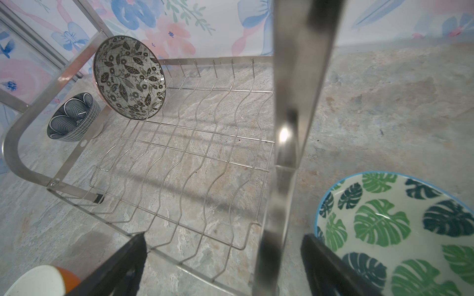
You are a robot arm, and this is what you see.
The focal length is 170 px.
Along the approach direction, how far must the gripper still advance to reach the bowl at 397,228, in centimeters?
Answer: Around 5.2 centimeters.
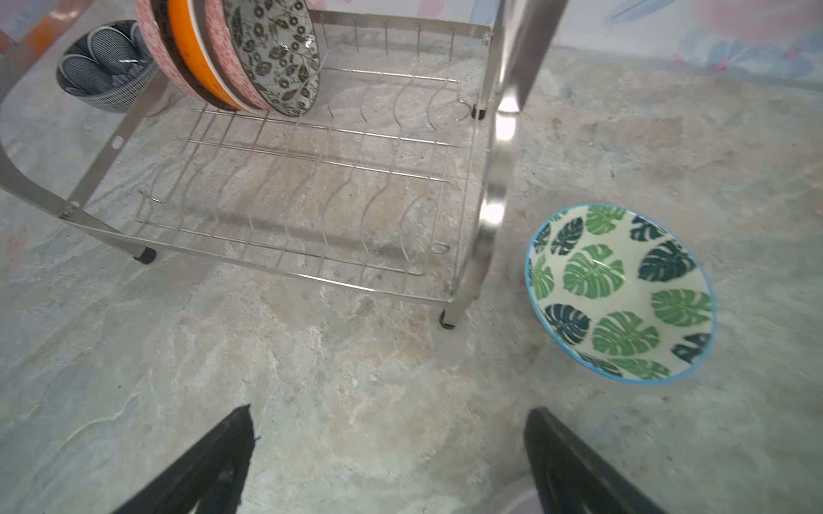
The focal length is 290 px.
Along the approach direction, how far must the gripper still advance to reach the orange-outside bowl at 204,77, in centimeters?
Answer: Around 21.1 centimeters.
